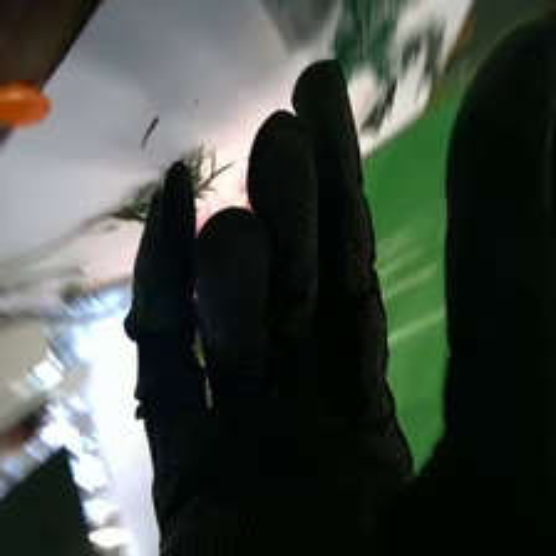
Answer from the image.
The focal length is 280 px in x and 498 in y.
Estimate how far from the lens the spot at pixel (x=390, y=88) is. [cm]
21.3 centimeters
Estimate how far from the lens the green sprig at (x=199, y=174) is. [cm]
17.6 centimeters
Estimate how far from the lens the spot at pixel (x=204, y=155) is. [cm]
16.1 centimeters
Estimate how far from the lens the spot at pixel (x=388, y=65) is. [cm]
18.1 centimeters
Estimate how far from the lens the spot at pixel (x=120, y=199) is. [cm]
15.4 centimeters
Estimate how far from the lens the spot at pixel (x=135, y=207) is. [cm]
17.1 centimeters
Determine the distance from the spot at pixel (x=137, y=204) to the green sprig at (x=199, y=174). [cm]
3.8 centimeters
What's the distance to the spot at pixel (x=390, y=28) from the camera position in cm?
15.0 centimeters
